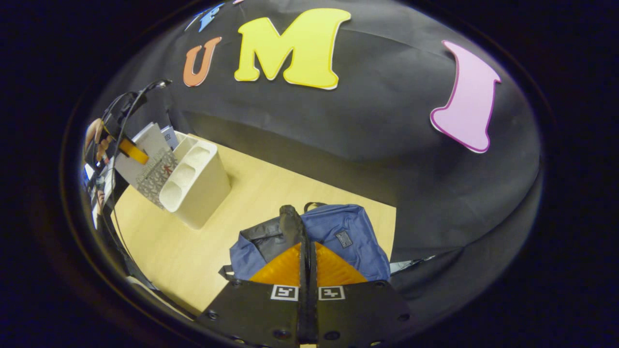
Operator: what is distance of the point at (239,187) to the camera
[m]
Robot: ~0.532 m
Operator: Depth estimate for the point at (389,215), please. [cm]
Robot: ~50.4 cm
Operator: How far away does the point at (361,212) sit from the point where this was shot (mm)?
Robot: ~405 mm
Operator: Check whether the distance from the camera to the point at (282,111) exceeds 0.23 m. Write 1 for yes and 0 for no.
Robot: 1
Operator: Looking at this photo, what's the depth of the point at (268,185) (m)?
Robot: ~0.548 m
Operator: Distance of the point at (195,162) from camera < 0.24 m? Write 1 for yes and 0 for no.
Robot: 0
